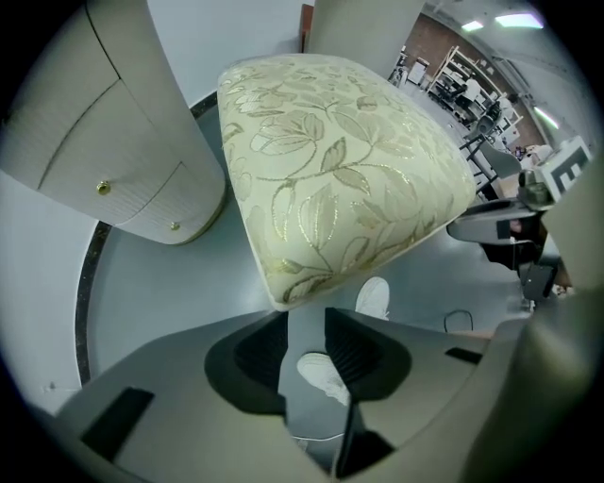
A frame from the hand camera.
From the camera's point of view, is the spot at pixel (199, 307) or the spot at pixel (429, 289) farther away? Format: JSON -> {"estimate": "spot at pixel (429, 289)"}
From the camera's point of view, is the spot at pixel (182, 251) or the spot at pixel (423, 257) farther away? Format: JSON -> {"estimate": "spot at pixel (423, 257)"}
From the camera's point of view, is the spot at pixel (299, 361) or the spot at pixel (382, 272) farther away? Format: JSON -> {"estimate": "spot at pixel (382, 272)"}
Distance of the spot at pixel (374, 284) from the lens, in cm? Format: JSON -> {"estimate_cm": 46.4}
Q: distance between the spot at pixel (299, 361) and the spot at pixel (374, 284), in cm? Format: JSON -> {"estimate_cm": 37.6}
